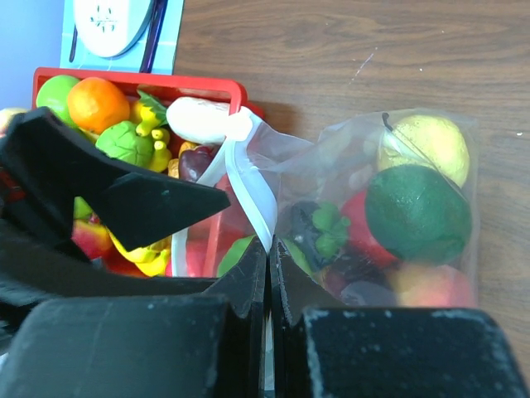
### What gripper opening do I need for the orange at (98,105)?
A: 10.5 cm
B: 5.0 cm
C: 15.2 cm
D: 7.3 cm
D

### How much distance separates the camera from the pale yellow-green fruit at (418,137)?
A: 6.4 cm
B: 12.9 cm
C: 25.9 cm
C

